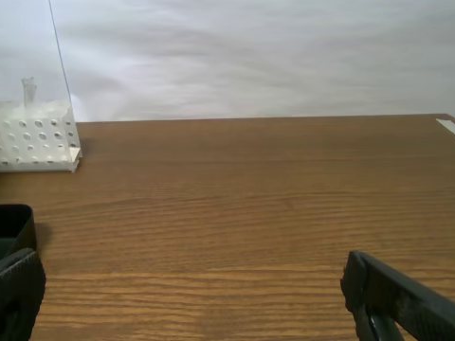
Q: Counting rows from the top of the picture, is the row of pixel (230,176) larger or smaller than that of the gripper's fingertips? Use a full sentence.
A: The row number is smaller for pixel (230,176).
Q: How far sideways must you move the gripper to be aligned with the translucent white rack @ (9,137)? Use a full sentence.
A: The arm's lateral step to align the jaws with the translucent white rack @ (9,137) is 0.268 metres to the left.
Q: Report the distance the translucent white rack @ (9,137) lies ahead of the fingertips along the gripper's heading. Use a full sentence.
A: Only counting the approach direction, the translucent white rack @ (9,137) is forward of the fingertip plane by 0.337 metres.
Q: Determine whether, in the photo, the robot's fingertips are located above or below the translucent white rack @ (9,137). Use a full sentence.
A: In the photo, the robot's fingertips are below the translucent white rack @ (9,137).
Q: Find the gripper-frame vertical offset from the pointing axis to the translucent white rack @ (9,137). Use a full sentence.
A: In the tool frame, the vertical correction needed to align with the translucent white rack @ (9,137) is 0.091 metres down.
